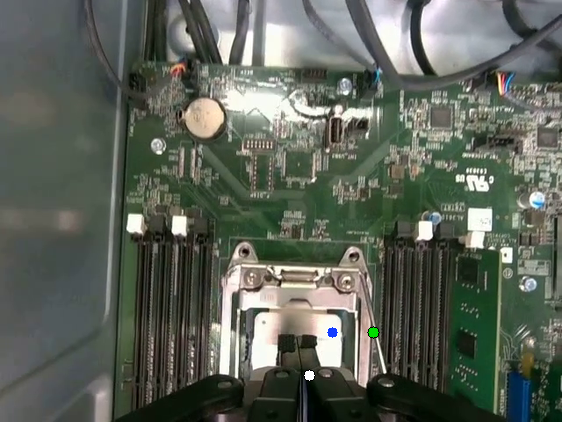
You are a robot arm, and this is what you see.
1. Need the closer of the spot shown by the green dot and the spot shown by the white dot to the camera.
spot shown by the white dot
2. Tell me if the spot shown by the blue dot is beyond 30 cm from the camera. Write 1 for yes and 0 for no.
0
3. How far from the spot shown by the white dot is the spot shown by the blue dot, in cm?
5.7
